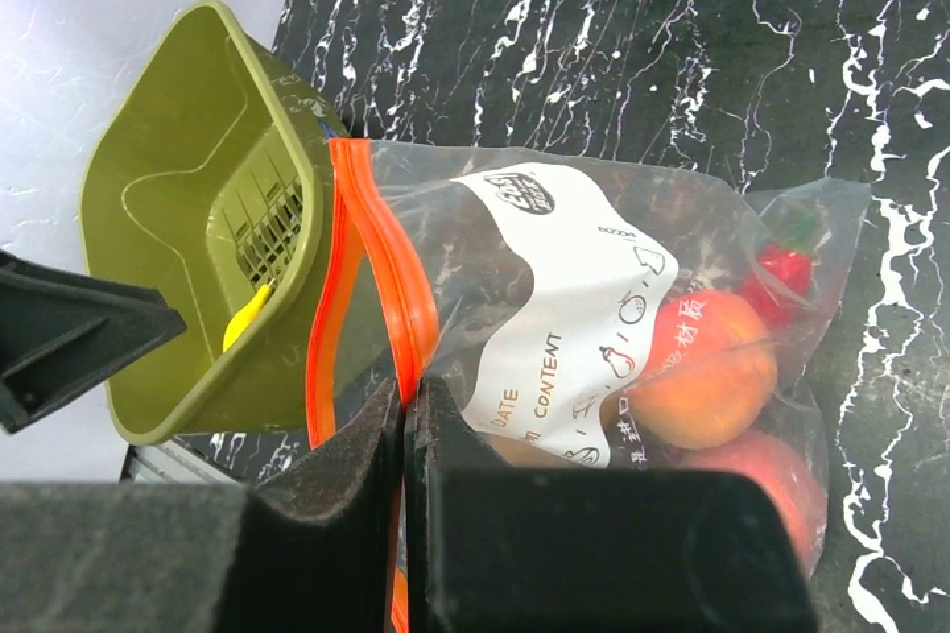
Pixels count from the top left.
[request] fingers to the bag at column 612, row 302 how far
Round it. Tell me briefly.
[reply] Close to 3 inches.
